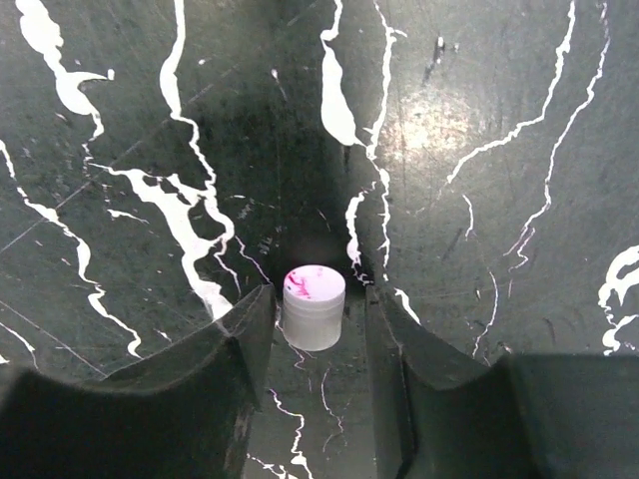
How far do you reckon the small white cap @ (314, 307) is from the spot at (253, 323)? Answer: It's about 3.3 cm.
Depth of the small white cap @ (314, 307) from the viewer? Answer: 14.2 cm or so.
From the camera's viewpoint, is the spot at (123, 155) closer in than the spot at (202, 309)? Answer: yes
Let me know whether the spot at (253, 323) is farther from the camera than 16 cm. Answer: no
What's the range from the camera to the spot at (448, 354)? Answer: Depth: 8.5 cm.
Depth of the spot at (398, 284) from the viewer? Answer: Approximately 15.4 cm.
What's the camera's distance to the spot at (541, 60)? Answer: That's 11.7 cm.
